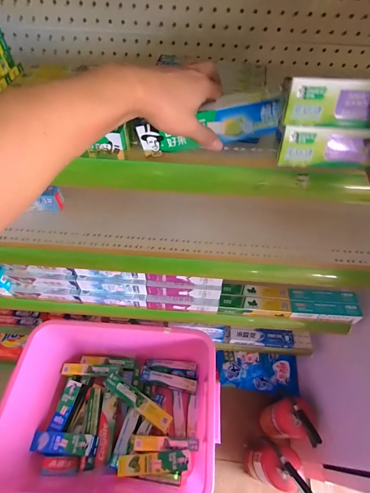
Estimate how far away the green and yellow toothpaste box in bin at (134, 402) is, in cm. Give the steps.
Opposite edges: (107, 376), (170, 427)
Physical span ≈ 24.1 cm
Span in pixels = sqrt((170 - 107)^2 + (427 - 376)^2) = 81 px
Focal length ≈ 270 px
Depth = focal length * physical span / span in pixels = 270 * 24.1 / 81 = 80.3 cm
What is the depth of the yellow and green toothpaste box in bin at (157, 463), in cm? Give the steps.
Opposite edges: (117, 466), (188, 461)
Physical span ≈ 19.2 cm
Span in pixels = sqrt((188 - 117)^2 + (466 - 461)^2) = 71 px
Depth = focal length * physical span / span in pixels = 270 * 19.2 / 71 = 73.0 cm
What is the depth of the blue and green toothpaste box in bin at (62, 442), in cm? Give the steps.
Opposite edges: (31, 442), (94, 446)
Physical span ≈ 17.5 cm
Span in pixels = sqrt((94 - 31)^2 + (446 - 442)^2) = 63 px
Depth = focal length * physical span / span in pixels = 270 * 17.5 / 63 = 75.0 cm
